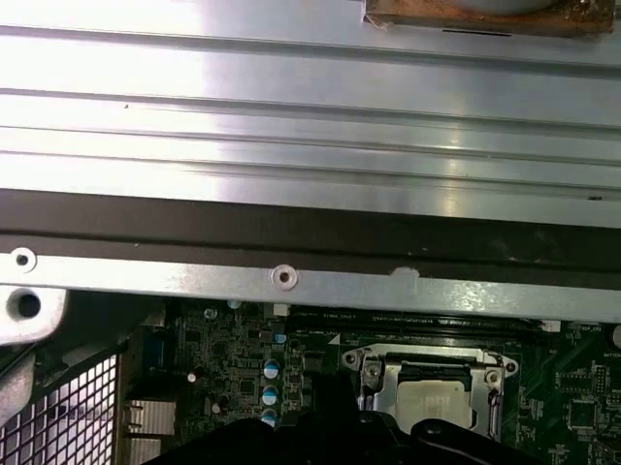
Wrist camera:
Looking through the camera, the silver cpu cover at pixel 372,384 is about 22 cm away.
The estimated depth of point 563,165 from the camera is 26 cm.
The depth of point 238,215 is 7 cm.
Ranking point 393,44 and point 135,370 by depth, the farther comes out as point 393,44.
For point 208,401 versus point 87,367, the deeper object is point 208,401.
